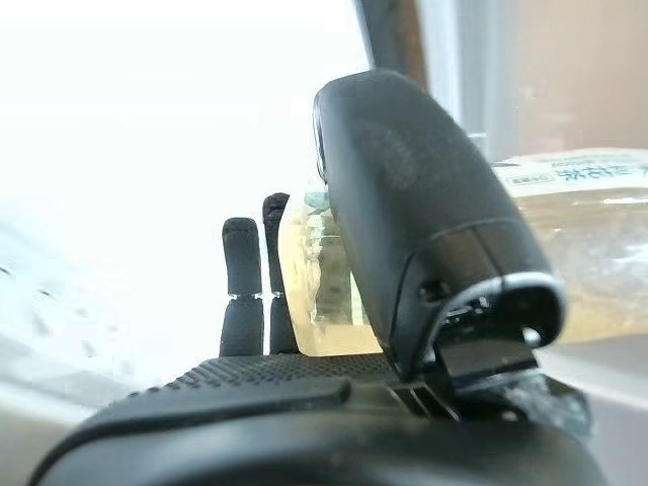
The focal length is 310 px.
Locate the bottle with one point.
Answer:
(596,253)

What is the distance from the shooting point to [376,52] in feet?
1.08

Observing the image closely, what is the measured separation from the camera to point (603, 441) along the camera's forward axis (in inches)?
17.38
